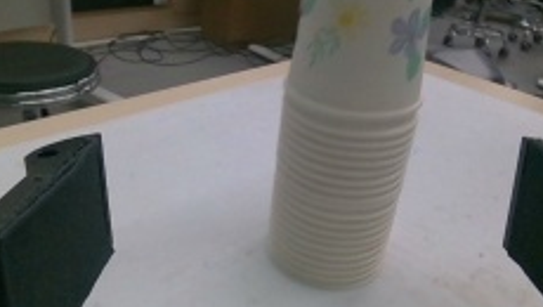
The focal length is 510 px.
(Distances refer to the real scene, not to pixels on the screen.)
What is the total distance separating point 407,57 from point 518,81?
9.121ft

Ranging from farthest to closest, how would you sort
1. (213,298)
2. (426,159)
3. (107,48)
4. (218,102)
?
(107,48), (218,102), (426,159), (213,298)

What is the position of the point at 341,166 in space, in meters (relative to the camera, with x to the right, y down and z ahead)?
(0.035, 0.007, 0.257)

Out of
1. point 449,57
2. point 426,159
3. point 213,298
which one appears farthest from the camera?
point 449,57

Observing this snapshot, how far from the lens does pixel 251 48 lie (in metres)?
2.673

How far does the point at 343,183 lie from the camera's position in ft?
0.855

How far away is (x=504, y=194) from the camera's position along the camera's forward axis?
0.409m

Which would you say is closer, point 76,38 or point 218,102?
point 218,102

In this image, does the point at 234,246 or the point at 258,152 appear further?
the point at 258,152

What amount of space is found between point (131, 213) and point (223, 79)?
0.321 m

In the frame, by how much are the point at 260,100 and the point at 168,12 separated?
8.238ft

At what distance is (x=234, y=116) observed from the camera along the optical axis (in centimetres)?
48.5

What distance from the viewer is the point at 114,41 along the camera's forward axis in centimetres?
265.6

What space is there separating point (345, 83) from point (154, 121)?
26.0 centimetres

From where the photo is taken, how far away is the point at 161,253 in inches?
12.01

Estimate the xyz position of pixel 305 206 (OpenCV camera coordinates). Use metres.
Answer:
(0.018, 0.028, 0.275)

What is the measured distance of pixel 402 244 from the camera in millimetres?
337

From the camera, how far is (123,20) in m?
2.706

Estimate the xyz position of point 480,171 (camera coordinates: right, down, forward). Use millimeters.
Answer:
(178, 15, 440)

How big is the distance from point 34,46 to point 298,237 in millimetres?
1155

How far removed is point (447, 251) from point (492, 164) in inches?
6.03

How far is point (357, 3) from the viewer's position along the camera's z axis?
0.748ft

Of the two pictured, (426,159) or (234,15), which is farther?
(234,15)
